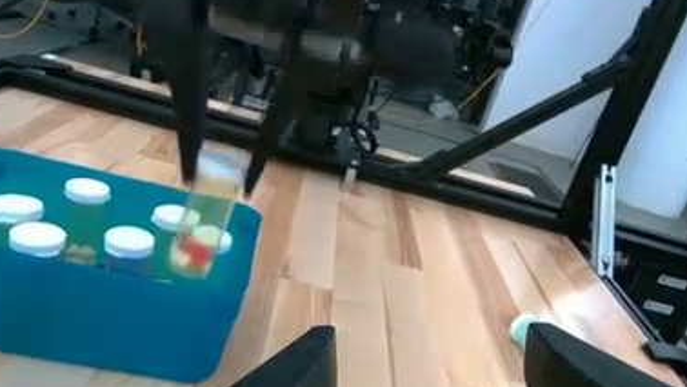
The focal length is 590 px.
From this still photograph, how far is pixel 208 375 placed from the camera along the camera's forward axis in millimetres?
342

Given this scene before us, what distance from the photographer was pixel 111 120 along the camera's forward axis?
0.728 meters

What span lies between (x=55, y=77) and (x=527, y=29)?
3.447 meters

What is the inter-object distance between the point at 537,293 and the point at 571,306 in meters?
0.037

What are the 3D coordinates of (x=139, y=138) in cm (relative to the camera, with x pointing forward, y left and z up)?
(69.5, 23.1, 6.0)

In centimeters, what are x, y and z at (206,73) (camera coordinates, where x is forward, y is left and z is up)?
(29.0, 6.4, 5.6)

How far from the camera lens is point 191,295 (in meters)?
0.308

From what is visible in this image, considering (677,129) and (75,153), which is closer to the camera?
(75,153)

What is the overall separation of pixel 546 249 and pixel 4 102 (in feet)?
2.142

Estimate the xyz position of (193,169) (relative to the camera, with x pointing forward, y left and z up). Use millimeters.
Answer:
(304, 75, 11)

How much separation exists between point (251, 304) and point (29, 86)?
492 mm

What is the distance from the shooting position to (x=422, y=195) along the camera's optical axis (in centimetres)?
78.1

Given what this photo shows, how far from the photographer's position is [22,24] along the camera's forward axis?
4.468 meters

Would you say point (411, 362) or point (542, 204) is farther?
point (542, 204)

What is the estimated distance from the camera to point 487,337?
481 mm

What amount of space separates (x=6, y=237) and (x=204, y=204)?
0.128 m

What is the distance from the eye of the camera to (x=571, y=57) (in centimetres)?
379.3

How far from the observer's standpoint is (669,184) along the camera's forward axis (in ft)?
13.614

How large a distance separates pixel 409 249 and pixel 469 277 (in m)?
0.068

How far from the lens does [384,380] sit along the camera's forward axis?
389 millimetres

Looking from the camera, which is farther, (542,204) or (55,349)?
(542,204)

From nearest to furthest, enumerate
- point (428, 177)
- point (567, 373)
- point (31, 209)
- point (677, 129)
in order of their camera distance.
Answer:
point (567, 373) < point (31, 209) < point (428, 177) < point (677, 129)

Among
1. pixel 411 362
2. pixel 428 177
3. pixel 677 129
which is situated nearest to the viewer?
pixel 411 362
